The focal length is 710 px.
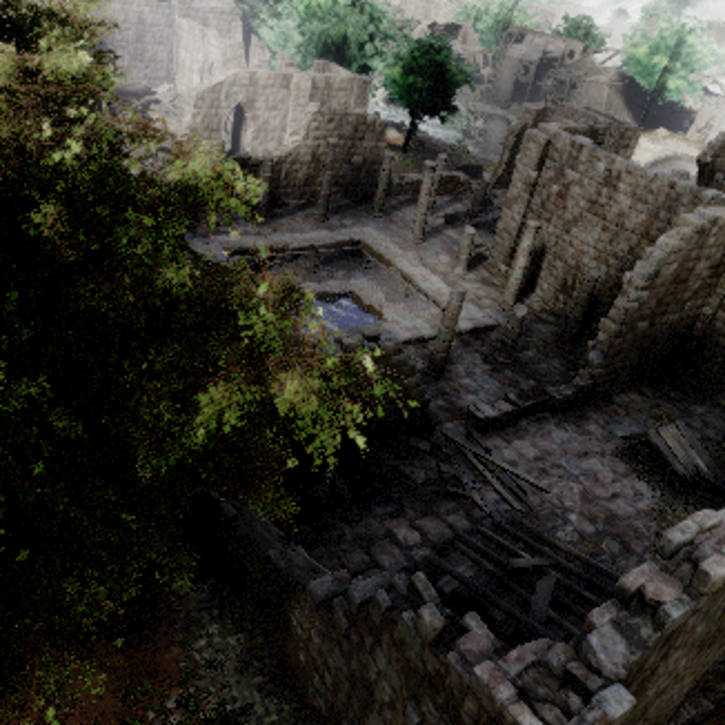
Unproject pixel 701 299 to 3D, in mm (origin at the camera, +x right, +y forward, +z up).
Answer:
(12195, 25829, 2287)

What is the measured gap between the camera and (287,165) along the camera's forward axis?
36475 mm

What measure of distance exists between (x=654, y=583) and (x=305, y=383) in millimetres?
5244

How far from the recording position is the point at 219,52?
182 ft

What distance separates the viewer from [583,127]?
3245 centimetres

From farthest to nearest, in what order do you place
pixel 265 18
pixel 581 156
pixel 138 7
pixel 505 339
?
pixel 265 18
pixel 138 7
pixel 581 156
pixel 505 339

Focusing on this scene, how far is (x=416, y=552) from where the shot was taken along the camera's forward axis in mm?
17638

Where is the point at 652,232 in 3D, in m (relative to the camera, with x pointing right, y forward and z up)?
(11.33, 28.04, 5.09)

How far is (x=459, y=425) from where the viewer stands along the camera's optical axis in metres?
22.4

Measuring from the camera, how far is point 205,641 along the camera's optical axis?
14966 mm

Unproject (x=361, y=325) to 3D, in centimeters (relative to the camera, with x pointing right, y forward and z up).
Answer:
(-5, 2648, 137)

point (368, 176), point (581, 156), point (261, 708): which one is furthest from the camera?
point (368, 176)

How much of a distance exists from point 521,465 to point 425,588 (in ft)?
36.6

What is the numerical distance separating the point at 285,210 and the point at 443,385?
16137 millimetres

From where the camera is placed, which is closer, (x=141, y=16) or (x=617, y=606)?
(x=617, y=606)

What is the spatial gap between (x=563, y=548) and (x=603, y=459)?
4994 mm

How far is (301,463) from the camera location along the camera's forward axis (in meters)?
18.6

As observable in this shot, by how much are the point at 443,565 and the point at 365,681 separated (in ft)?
16.4

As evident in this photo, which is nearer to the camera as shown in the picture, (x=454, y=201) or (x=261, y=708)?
(x=261, y=708)

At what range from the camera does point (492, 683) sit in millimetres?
8483

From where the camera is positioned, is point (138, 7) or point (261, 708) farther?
point (138, 7)

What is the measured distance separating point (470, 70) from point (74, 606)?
54239 mm

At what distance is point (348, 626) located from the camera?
12.1m
